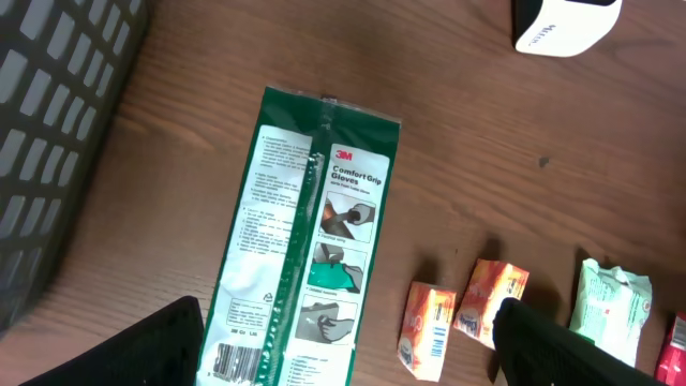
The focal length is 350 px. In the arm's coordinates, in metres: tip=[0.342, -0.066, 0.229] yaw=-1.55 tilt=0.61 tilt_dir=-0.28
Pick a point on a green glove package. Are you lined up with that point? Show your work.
Green glove package: at (306, 224)
Spot straight below the gripper: (293, 261)
Offset right in the picture ~ 0.011 m
Offset up in the picture ~ 0.034 m
Picture right, in the arm's axes = (cos(yaw), sin(yaw)) = (cos(-1.55), sin(-1.55)) = (0.021, -1.000)
Picture up, in the arm's axes = (-sin(yaw), cos(yaw)) = (1.000, 0.021)
Move = offset right * picture right + offset up * picture up = 0.011 * (0.021, -1.000) + 0.034 * (1.000, 0.021) = (0.034, -0.010) m
Target = tip + move = (0.342, -0.066) + (0.034, -0.010) = (0.376, -0.076) m
Length of the move = sqrt(0.034**2 + (-0.010)**2) = 0.035 m
Lined up (within 0.02 m)? 0.035 >= 0.02, so no
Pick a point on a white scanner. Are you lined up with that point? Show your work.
White scanner: at (563, 25)
Spot straight below the gripper: (293, 261)
Offset right in the picture ~ 0.263 m
Offset up in the picture ~ 0.239 m
Picture right, in the arm's axes = (cos(yaw), sin(yaw)) = (cos(-1.55), sin(-1.55)) = (0.021, -1.000)
Picture up, in the arm's axes = (-sin(yaw), cos(yaw)) = (1.000, 0.021)
Move = offset right * picture right + offset up * picture up = 0.263 * (0.021, -1.000) + 0.239 * (1.000, 0.021) = (0.245, -0.258) m
Target = tip + move = (0.342, -0.066) + (0.245, -0.258) = (0.587, -0.324) m
Length of the move = sqrt(0.245**2 + (-0.258)**2) = 0.356 m
Lined up (within 0.02 m)? 0.356 >= 0.02, so no
